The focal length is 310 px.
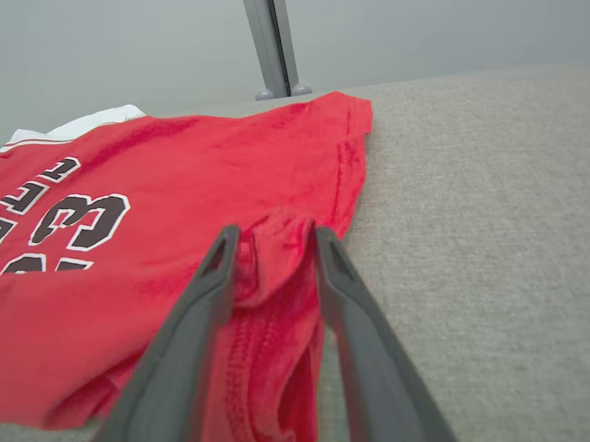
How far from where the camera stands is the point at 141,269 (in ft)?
0.481

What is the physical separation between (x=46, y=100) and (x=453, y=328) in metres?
0.866

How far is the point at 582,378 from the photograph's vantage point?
10.6cm

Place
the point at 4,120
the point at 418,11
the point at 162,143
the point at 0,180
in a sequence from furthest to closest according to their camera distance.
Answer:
the point at 4,120 → the point at 418,11 → the point at 0,180 → the point at 162,143

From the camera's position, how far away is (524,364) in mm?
111

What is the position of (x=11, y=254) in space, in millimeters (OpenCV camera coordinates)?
(-182, 22, 185)

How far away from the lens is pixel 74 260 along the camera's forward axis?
0.165m

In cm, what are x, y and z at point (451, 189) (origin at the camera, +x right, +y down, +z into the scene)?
(8.5, -1.8, 17.1)

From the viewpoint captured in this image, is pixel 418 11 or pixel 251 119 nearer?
pixel 251 119

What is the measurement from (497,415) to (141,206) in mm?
202

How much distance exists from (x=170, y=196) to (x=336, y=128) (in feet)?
0.401

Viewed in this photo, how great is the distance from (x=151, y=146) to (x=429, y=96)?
0.742 ft

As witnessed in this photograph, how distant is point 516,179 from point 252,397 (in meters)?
0.170

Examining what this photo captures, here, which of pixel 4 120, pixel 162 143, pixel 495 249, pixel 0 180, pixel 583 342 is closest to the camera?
pixel 583 342

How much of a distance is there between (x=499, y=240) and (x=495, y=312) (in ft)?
0.122

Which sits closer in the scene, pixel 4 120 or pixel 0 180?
pixel 0 180

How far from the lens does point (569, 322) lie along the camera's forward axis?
0.118 m

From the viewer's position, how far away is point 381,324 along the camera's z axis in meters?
0.073

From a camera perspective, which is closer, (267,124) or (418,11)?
(267,124)

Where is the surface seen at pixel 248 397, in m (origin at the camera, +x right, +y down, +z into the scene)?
(-0.015, 0.058, 0.100)

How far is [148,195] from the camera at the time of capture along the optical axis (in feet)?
0.661

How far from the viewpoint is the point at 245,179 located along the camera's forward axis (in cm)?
20.5

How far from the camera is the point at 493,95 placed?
0.771 feet
